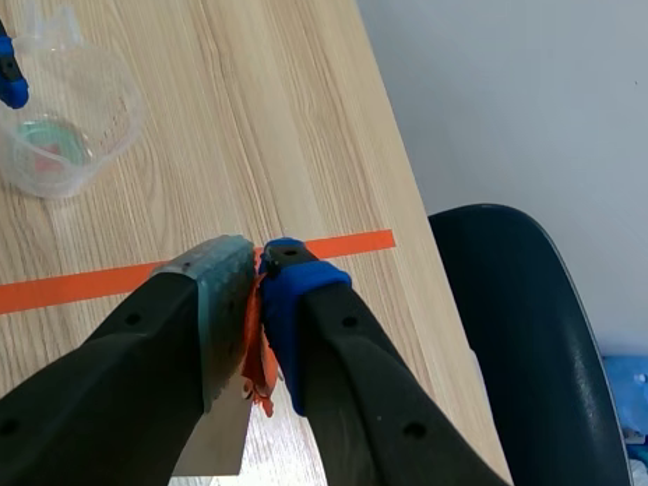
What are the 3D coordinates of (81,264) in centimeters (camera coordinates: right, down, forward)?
(-17.8, 1.6, 39.5)

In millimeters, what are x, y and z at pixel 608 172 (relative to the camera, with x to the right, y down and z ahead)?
(610, -152, 1181)

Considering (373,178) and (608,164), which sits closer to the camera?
(373,178)

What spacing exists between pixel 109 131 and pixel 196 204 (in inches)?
3.65

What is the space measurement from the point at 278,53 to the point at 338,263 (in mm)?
228

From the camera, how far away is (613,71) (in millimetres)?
975

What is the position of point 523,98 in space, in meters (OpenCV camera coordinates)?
(0.386, -0.281, 1.069)

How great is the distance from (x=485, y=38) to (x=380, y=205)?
0.556 meters

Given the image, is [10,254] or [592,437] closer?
[10,254]

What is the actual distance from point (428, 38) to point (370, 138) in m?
0.494

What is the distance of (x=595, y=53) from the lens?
3.130 feet

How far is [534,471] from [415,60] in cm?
75.5

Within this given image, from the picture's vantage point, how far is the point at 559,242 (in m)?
1.428

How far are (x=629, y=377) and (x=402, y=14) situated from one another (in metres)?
1.409

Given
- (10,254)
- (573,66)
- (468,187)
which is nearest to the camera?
(10,254)

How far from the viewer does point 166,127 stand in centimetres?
46.9

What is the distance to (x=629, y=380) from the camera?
174.4 cm

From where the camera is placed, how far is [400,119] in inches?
46.93

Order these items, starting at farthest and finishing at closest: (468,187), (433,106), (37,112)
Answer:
(468,187)
(433,106)
(37,112)

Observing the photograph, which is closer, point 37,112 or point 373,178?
point 37,112

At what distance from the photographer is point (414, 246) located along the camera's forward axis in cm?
60.1

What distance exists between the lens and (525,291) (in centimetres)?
61.5

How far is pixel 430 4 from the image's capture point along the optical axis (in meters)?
0.950
